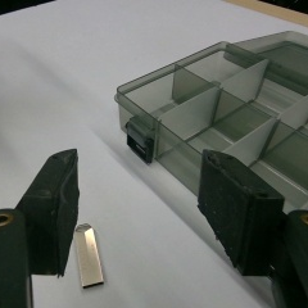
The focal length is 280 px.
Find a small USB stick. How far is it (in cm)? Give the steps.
Location: (89, 254)
Opposite edges: (84, 223), (92, 285)
Size in pixels = sqrt((92 - 84)**2 + (285 - 223)**2) = 63 px
Actual size ~ 3.8 cm
Depth = focal length * actual size / size in pixels = 280 * 3.8 / 63 = 16.9 cm
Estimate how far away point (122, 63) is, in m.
0.326
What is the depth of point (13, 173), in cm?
21.8
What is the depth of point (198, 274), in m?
0.159
